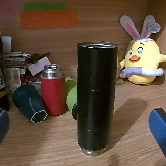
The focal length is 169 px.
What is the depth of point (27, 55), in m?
0.494
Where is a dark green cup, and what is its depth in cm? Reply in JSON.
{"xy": [30, 104], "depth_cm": 38.8}
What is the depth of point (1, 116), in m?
0.095
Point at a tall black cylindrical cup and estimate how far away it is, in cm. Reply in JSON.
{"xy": [96, 98], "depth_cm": 25.4}
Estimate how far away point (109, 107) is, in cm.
26.8
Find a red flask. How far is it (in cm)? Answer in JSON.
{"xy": [53, 90], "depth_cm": 40.9}
